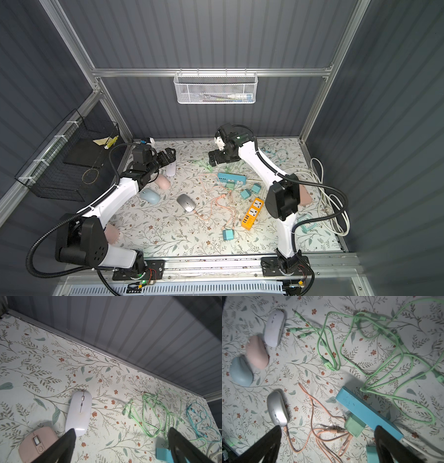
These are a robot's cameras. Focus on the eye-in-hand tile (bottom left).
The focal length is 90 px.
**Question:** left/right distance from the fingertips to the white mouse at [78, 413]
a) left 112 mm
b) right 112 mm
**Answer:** a

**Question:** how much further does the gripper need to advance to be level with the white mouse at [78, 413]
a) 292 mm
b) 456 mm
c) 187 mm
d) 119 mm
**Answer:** d

